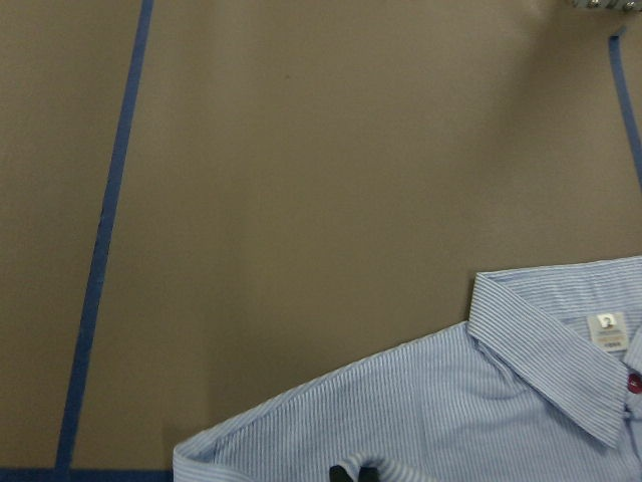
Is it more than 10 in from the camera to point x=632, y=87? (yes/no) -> yes
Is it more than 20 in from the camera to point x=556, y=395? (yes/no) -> no
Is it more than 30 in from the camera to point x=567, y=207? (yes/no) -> no
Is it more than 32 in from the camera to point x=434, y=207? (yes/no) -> no
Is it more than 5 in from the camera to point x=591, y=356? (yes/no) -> yes
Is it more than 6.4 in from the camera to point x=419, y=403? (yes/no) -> yes
